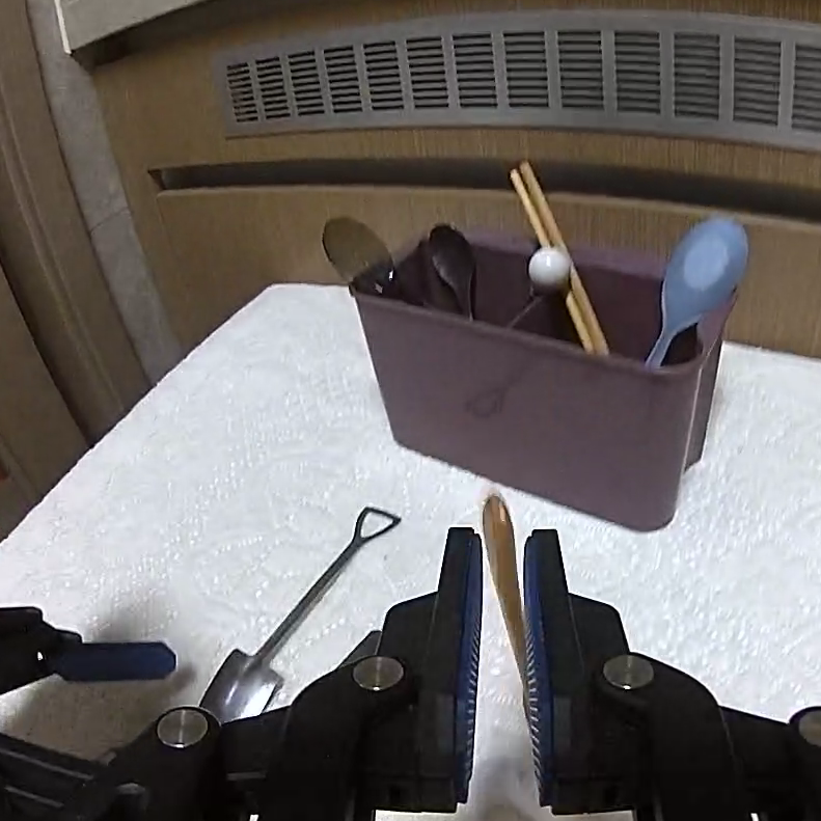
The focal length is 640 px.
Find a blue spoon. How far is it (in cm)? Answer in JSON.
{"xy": [700, 289], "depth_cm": 29.1}
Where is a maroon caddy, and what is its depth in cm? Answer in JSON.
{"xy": [539, 403], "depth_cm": 30.0}
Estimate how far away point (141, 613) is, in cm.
29.1
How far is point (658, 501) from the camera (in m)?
0.303
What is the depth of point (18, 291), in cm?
58.4
